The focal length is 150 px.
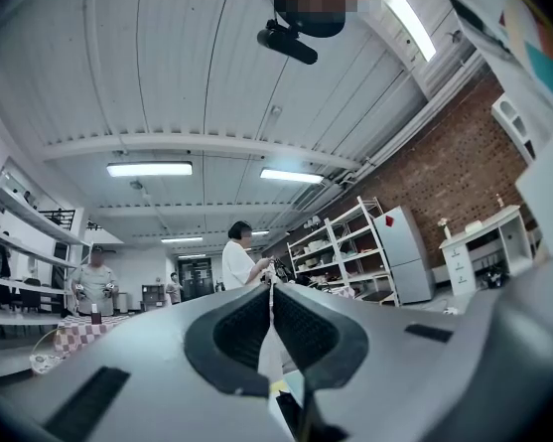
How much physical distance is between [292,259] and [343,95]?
175.19 inches

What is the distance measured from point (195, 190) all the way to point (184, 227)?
7.025ft

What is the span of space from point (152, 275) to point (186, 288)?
4.481ft

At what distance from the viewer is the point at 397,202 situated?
245.1cm

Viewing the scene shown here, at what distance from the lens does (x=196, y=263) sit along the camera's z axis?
5.281m

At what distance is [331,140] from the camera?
2.367m

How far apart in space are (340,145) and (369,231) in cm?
187.9

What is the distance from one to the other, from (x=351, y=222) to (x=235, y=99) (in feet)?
11.129

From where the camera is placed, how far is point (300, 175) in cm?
246.0

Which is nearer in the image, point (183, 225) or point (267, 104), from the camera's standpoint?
point (267, 104)

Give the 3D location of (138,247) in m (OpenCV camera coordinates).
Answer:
(-5.206, 1.114, 4.392)

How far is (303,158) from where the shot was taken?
7.811ft

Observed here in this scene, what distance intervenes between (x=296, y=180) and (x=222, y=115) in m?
1.572

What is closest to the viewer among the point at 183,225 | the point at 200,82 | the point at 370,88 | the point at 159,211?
the point at 200,82

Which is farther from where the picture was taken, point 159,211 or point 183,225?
point 183,225

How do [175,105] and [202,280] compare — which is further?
[202,280]

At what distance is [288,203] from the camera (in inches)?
172.87

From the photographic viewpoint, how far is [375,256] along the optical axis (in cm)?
288.4

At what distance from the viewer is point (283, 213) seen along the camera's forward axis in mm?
4623

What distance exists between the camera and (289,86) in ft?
4.447

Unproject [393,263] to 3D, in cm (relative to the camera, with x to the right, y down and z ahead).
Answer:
(192.1, 72.7, 207.9)

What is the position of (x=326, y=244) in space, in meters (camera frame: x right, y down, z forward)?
(1.228, 0.598, 3.603)

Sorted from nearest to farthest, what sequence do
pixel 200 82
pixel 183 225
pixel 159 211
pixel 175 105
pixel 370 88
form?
pixel 200 82, pixel 175 105, pixel 370 88, pixel 159 211, pixel 183 225
